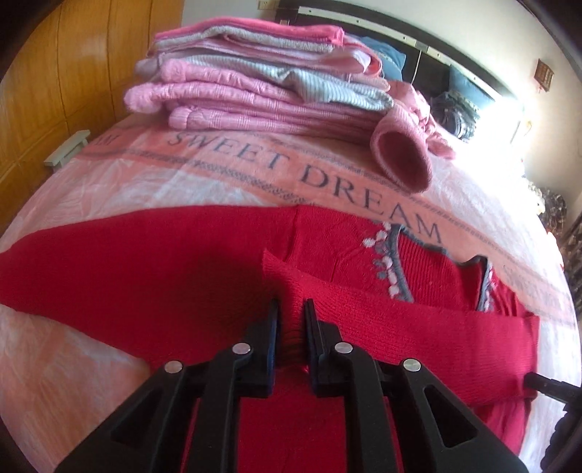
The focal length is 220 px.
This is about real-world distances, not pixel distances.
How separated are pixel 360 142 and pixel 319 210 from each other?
220mm

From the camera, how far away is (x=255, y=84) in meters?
0.257

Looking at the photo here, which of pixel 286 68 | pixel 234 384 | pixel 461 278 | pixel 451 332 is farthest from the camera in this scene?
pixel 286 68

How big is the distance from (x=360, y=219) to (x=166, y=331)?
0.206m

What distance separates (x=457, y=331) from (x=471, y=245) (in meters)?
0.175

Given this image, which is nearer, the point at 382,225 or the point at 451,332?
the point at 451,332

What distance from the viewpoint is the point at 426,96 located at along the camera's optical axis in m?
0.940

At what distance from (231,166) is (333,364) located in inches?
9.47

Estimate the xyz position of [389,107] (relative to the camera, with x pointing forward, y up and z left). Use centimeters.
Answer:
(29.0, 23.2, -16.3)

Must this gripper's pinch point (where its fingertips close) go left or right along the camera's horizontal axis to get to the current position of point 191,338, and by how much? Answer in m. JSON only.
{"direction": "left", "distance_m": 0.065}

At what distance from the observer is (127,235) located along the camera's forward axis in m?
0.165

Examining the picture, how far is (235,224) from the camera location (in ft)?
0.639

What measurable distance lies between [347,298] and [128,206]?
23.6cm

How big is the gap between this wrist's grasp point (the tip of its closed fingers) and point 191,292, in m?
0.074

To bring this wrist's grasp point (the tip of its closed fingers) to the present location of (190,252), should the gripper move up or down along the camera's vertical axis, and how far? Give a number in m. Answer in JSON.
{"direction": "up", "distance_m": 0.031}

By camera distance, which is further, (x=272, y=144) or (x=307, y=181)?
(x=272, y=144)

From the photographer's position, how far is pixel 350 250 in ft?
0.679

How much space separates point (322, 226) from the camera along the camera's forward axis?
0.705 feet

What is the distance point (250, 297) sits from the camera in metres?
0.156

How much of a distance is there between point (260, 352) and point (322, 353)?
0.076ft

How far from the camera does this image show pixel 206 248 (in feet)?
0.571

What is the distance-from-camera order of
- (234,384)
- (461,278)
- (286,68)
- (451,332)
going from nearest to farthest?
(234,384) → (451,332) → (461,278) → (286,68)

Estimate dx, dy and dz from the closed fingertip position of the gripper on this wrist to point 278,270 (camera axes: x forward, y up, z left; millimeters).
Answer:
(3, 21, 7)

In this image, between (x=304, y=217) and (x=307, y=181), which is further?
(x=307, y=181)

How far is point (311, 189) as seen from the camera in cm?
25.3

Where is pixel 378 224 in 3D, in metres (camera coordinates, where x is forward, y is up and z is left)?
(0.227, 0.025, -0.095)

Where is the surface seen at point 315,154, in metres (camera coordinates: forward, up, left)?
(0.303, 0.135, -0.037)
